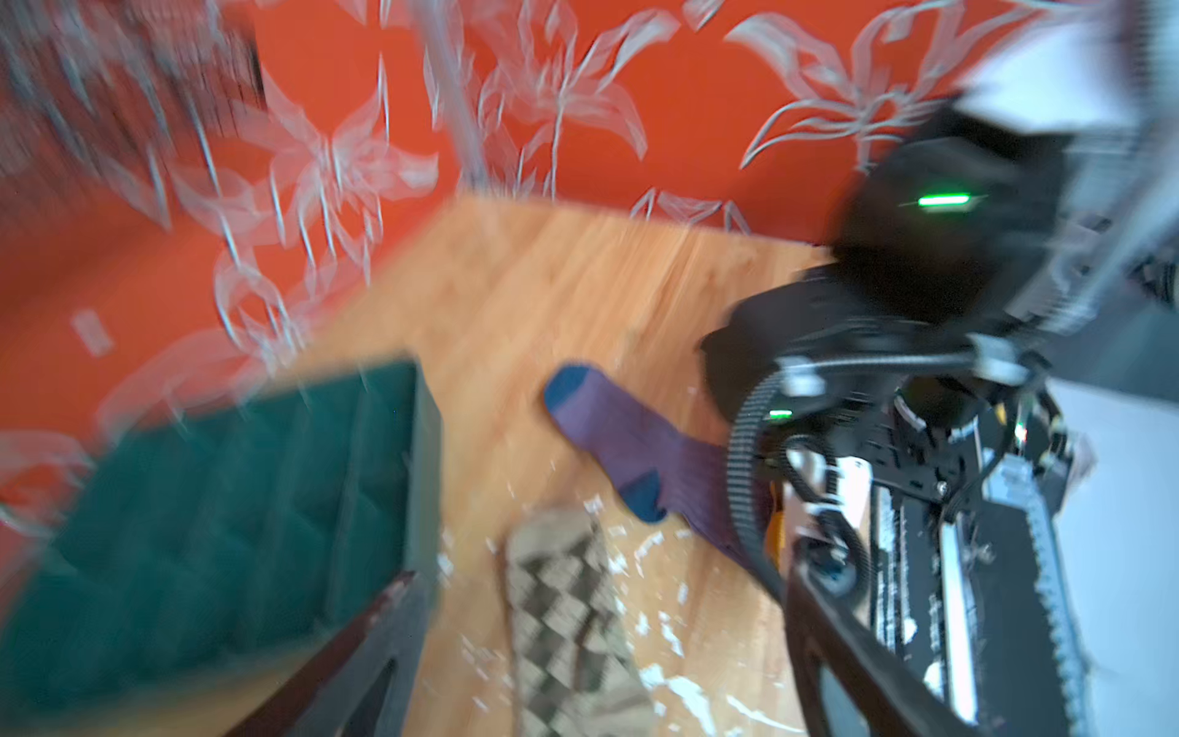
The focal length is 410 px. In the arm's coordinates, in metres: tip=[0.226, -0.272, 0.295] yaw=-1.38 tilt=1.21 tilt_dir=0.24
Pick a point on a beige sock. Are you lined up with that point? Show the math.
Beige sock: pixel (579, 686)
Spot straight below the gripper: (636, 705)
Error right in the picture ≈ -0.040 m
Error up in the picture ≈ 0.010 m
Picture right, in the arm's axes = (cos(yaw), sin(yaw)) = (cos(-1.38), sin(-1.38)) = (0.190, -0.982)
Picture up, in the arm's axes = (-sin(yaw), cos(yaw)) = (0.982, 0.190)
Move = error right × picture right + error up × picture up = -0.040 × (0.190, -0.982) + 0.010 × (0.982, 0.190) = (0.002, 0.041) m
Target = tip + move = (0.226, -0.272) + (0.002, 0.041) = (0.228, -0.231) m
Length of the move = √(0.002² + 0.041²) = 0.041 m
Lined up (within 0.02 m)? 0.041 ≥ 0.02, so no
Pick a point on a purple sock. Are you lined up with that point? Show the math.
Purple sock: pixel (665, 469)
Spot straight below the gripper: (636, 705)
Error right in the picture ≈ 0.041 m
Error up in the picture ≈ 0.170 m
Picture right, in the arm's axes = (cos(yaw), sin(yaw)) = (cos(-1.38), sin(-1.38)) = (0.190, -0.982)
Picture up, in the arm's axes = (-sin(yaw), cos(yaw)) = (0.982, 0.190)
Move = error right × picture right + error up × picture up = 0.041 × (0.190, -0.982) + 0.170 × (0.982, 0.190) = (0.175, -0.008) m
Target = tip + move = (0.226, -0.272) + (0.175, -0.008) = (0.401, -0.280) m
Length of the move = √(0.175² + (-0.008)²) = 0.175 m
Lined up (within 0.02 m)? 0.175 ≥ 0.02, so no
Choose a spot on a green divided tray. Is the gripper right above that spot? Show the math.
Green divided tray: pixel (247, 518)
Spot straight below the gripper: (636, 705)
Error right in the picture ≈ -0.342 m
Error up in the picture ≈ 0.128 m
Picture right, in the arm's axes = (cos(yaw), sin(yaw)) = (cos(-1.38), sin(-1.38)) = (0.190, -0.982)
Picture up, in the arm's axes = (-sin(yaw), cos(yaw)) = (0.982, 0.190)
Move = error right × picture right + error up × picture up = -0.342 × (0.190, -0.982) + 0.128 × (0.982, 0.190) = (0.061, 0.360) m
Target = tip + move = (0.226, -0.272) + (0.061, 0.360) = (0.287, 0.088) m
Length of the move = √(0.061² + 0.360²) = 0.365 m
Lined up (within 0.02 m)? 0.365 ≥ 0.02, so no
